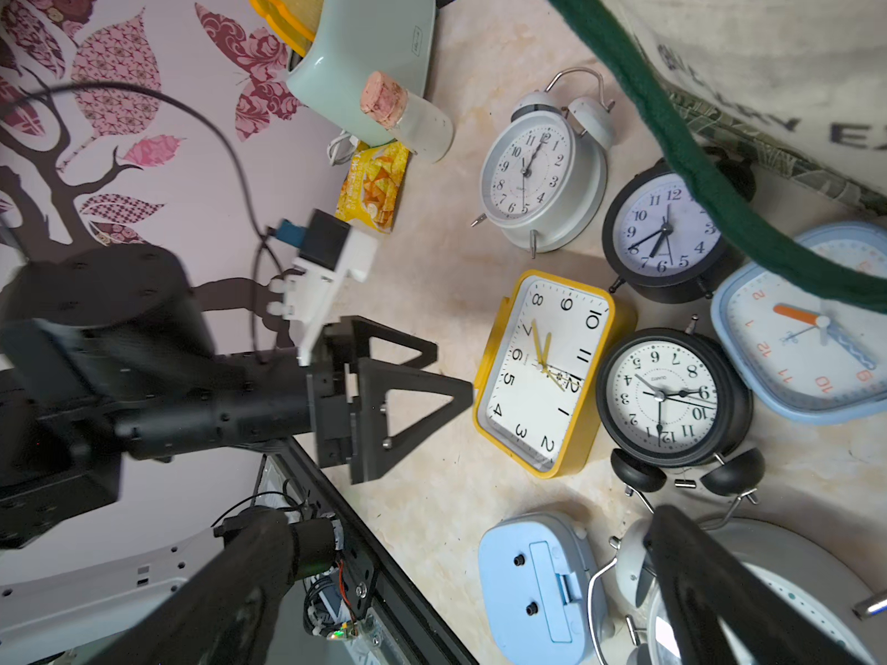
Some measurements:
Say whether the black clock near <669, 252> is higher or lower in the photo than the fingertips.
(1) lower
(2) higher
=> (2)
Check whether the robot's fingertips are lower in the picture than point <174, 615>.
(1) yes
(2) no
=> (2)
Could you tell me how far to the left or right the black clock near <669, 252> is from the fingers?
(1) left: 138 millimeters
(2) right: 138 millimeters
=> (2)
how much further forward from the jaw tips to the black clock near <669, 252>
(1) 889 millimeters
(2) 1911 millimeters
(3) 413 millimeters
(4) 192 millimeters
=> (4)
